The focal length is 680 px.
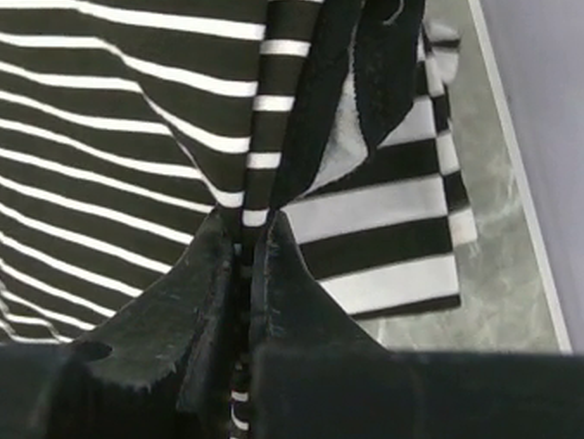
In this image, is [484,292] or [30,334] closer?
[30,334]

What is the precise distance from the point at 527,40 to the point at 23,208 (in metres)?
0.274

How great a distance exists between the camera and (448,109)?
0.339 meters

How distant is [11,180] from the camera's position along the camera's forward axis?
0.228 m

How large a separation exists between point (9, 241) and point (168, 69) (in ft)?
0.392

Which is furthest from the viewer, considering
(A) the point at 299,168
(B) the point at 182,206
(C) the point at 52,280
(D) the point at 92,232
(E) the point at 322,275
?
(E) the point at 322,275

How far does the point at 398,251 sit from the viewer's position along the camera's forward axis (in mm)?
328

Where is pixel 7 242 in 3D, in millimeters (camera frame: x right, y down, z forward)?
(-102, 8, 242)

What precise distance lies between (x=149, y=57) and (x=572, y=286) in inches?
11.88

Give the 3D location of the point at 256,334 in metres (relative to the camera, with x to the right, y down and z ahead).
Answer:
(-0.004, 0.014, 0.084)

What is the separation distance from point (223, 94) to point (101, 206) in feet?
0.253

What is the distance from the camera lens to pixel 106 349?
0.075m

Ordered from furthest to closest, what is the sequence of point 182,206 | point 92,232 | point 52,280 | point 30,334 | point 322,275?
point 322,275 > point 30,334 > point 52,280 > point 92,232 > point 182,206

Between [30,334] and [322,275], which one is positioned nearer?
[30,334]

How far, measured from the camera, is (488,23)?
366 mm

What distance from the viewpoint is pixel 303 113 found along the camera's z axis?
0.477ft

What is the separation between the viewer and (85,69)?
0.187 meters

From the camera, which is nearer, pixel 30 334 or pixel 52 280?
pixel 52 280

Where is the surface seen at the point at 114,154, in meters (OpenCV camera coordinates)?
(-0.051, -0.019, 0.192)

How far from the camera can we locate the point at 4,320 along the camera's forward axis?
0.261m

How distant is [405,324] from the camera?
0.357 meters

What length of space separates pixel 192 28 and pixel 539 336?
29.8 centimetres

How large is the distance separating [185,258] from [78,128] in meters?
0.103
